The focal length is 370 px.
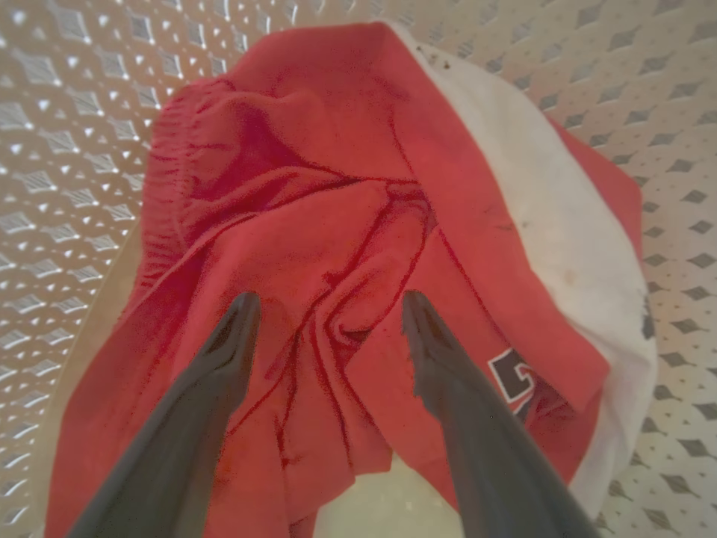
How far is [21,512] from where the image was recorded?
129 mm

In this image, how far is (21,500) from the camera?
0.13 metres

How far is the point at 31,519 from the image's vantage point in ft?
0.43

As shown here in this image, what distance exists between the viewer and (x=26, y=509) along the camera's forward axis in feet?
0.43

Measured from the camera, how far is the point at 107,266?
0.416ft

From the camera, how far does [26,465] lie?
5.00 inches
